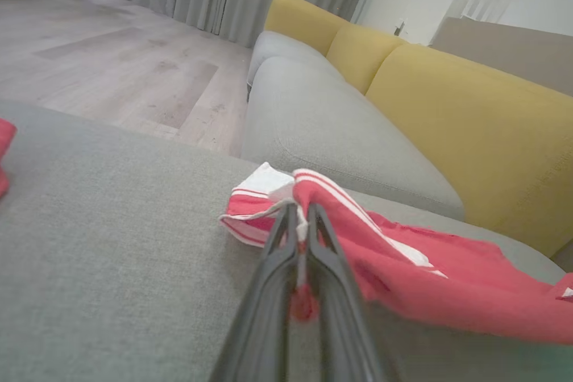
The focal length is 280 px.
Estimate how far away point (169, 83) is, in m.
1.483
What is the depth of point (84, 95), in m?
1.065
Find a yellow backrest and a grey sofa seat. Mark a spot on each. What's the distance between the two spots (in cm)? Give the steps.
Yellow backrest: pixel (534, 155), depth ~ 65.9 cm
Grey sofa seat: pixel (316, 129), depth ~ 66.7 cm
Gap in the image plane ~ 53.3 cm
Depth gap = 66.7 - 65.9 = 0.8 cm
Distance = sqrt(gap in the image plane**2 + depth gap**2) = sqrt(53.3**2 + 0.8**2) = 53.3 cm
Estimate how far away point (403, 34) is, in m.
2.011
